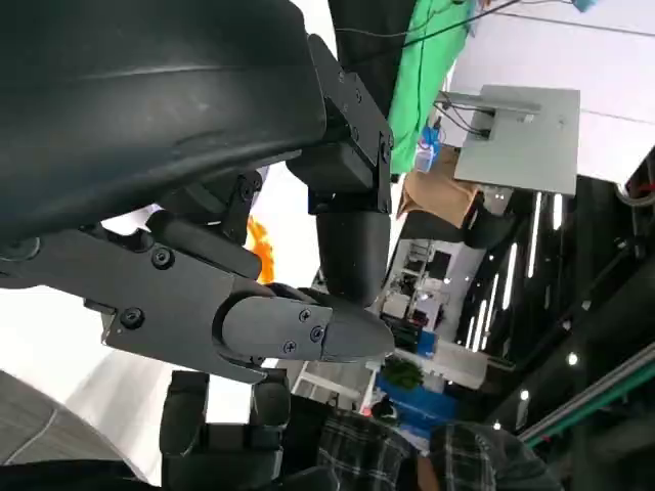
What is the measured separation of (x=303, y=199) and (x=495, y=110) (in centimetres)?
110.7

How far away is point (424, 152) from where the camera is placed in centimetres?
128.7

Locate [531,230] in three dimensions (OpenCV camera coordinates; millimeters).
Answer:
(2563, -211, 5177)

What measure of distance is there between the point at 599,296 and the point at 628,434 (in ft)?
4.543

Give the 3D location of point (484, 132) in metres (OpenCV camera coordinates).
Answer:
(0.533, -0.405, 1.412)

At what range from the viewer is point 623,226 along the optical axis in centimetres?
392.2

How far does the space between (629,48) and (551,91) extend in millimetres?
713

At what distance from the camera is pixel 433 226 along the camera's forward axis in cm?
206.1

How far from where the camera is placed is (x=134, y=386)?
34.8 cm

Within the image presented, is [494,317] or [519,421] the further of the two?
[494,317]

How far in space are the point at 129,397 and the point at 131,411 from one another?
17mm

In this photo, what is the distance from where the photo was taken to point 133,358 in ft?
1.109

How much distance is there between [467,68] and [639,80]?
2.607ft

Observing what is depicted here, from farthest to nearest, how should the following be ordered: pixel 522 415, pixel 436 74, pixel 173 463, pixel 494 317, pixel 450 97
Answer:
pixel 494 317
pixel 522 415
pixel 450 97
pixel 436 74
pixel 173 463

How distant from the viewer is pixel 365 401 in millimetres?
3520

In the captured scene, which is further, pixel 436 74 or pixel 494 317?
pixel 494 317

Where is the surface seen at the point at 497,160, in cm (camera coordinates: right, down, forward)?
(53.9, -28.6, 131.4)

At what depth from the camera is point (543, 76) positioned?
80.22 inches

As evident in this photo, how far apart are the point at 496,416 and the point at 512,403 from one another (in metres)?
0.445

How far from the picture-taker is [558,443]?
11.371ft

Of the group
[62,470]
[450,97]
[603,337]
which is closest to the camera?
[62,470]

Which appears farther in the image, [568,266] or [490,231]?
[568,266]

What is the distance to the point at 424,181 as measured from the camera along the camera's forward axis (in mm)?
1348
